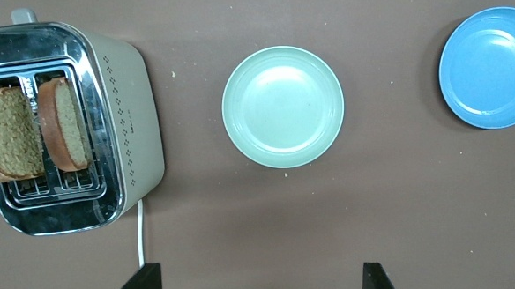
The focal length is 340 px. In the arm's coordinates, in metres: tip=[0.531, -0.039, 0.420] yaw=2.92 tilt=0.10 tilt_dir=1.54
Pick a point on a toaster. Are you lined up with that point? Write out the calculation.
Toaster: pixel (104, 70)
Spot straight below the gripper: (274, 132)
Error right in the image: about -0.199 m
Error up in the image: about 0.104 m
Image right, in the arm's axes = (cos(yaw), sin(yaw)) = (cos(2.92), sin(2.92)) = (-0.976, 0.220)
Image up, in the arm's axes = (-sin(yaw), cos(yaw)) = (-0.220, -0.976)
Move = error right * image right + error up * image up = -0.199 * (-0.976, 0.220) + 0.104 * (-0.220, -0.976) = (0.171, -0.145) m
New position = tip + move = (0.531, -0.039) + (0.171, -0.145) = (0.702, -0.184) m
Distance to move = sqrt(0.171^2 + (-0.145)^2) = 0.224 m
Lined up (within 0.02 m)? 0.224 >= 0.02, so no
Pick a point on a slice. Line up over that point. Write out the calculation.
Slice: pixel (57, 110)
Spot straight below the gripper: (274, 132)
Error right in the image: about -0.222 m
Error up in the image: about 0.062 m
Image right, in the arm's axes = (cos(yaw), sin(yaw)) = (cos(2.92), sin(2.92)) = (-0.976, 0.220)
Image up, in the arm's axes = (-sin(yaw), cos(yaw)) = (-0.220, -0.976)
Move = error right * image right + error up * image up = -0.222 * (-0.976, 0.220) + 0.062 * (-0.220, -0.976) = (0.203, -0.109) m
New position = tip + move = (0.531, -0.039) + (0.203, -0.109) = (0.734, -0.148) m
Distance to move = sqrt(0.203^2 + (-0.109)^2) = 0.230 m
Lined up already (within 0.02 m)? 0.230 >= 0.02, so no
